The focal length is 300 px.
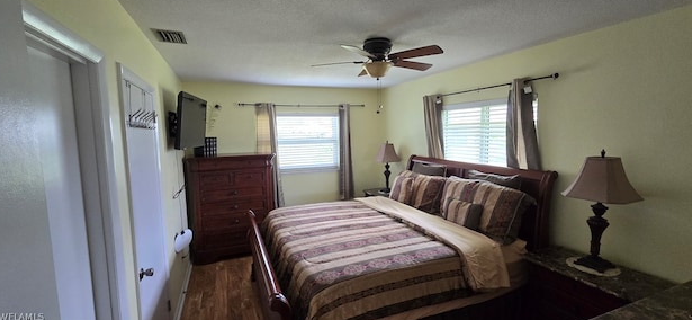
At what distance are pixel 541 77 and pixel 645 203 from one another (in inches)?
46.2

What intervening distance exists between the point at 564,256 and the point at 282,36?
2.63m

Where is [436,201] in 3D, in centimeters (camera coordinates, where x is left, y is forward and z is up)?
(-93, 311, -42)

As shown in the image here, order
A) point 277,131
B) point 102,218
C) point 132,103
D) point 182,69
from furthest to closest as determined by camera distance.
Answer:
point 277,131, point 182,69, point 132,103, point 102,218

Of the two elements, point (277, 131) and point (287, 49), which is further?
point (277, 131)

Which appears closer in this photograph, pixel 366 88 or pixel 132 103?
pixel 132 103

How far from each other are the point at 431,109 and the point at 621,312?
9.25 ft

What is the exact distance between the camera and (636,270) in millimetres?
1999

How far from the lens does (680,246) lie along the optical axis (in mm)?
1812

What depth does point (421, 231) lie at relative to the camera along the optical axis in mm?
2534

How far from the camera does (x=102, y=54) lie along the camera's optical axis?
4.31 ft

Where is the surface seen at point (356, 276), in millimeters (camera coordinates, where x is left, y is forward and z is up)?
(-64, 1852, -711)

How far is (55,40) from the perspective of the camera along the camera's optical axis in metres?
0.96

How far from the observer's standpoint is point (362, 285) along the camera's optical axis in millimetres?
1823

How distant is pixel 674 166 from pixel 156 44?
11.8 feet

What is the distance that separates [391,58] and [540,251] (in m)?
1.90

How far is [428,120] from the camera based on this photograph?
150 inches

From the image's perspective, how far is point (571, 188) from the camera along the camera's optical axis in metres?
2.02

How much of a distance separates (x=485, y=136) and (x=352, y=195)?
2.30m

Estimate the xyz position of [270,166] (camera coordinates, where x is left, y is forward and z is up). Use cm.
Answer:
(99, 401, -8)

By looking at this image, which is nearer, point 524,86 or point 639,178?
point 639,178

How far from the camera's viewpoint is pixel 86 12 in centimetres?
121

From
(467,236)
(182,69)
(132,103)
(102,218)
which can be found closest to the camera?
(102,218)
